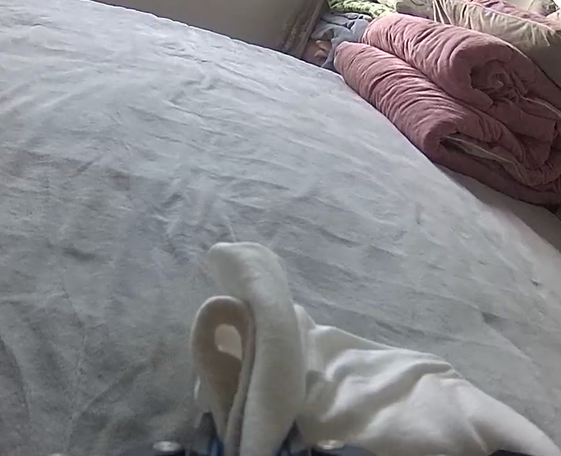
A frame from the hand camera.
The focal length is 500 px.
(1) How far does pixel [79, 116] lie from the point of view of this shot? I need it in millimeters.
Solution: The camera is 455 mm from pixel [79, 116].
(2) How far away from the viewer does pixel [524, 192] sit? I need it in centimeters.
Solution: About 105.2 cm.
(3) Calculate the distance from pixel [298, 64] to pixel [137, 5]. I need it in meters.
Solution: roughly 1.226 m
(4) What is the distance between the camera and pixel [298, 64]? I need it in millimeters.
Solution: It's about 1367 mm away.
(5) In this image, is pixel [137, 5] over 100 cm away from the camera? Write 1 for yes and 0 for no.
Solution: 1
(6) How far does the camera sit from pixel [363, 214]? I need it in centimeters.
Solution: Around 53.0 cm.
